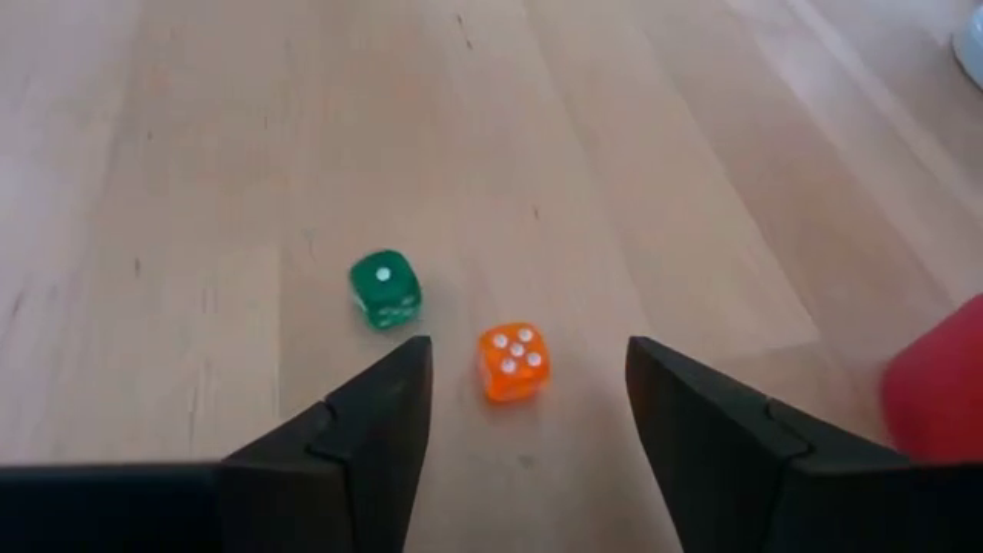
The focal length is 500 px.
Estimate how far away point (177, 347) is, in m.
0.115
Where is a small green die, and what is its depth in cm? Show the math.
Location: (384, 281)
Endpoints: (369, 255), (403, 323)
Size in pixels = sqrt((403 - 369)^2 + (323 - 255)^2) = 76 px
True size ≈ 1.8 cm
Depth = focal length * true size / size in pixels = 500 * 1.8 / 76 = 11.8 cm
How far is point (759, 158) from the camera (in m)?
0.171
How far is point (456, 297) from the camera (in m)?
0.130
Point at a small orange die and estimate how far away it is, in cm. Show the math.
Location: (513, 355)
Endpoints: (504, 324), (523, 397)
Size in pixels = sqrt((523 - 504)^2 + (397 - 324)^2) = 75 px
True size ≈ 1.8 cm
Depth = focal length * true size / size in pixels = 500 * 1.8 / 75 = 12.0 cm
